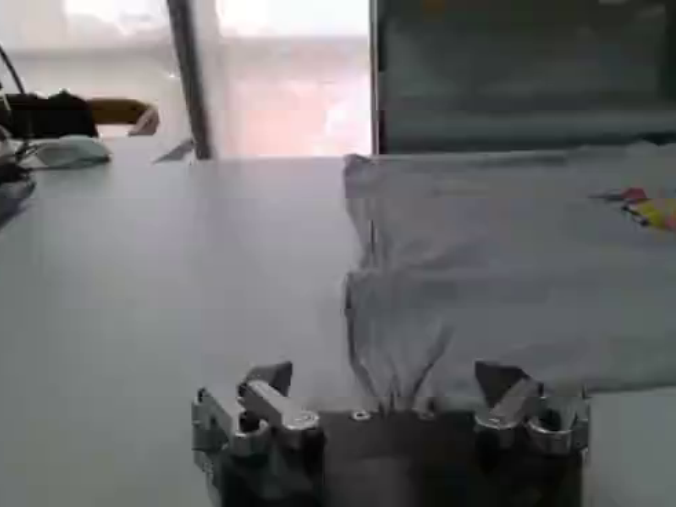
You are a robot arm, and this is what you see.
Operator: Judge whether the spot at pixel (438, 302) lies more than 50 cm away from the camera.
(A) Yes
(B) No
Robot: B
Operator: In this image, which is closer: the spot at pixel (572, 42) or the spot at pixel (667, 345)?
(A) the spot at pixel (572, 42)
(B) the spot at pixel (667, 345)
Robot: B
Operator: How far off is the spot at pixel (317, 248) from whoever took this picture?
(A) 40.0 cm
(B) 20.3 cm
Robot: A
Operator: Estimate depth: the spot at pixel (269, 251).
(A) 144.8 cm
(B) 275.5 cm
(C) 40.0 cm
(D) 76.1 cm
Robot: C
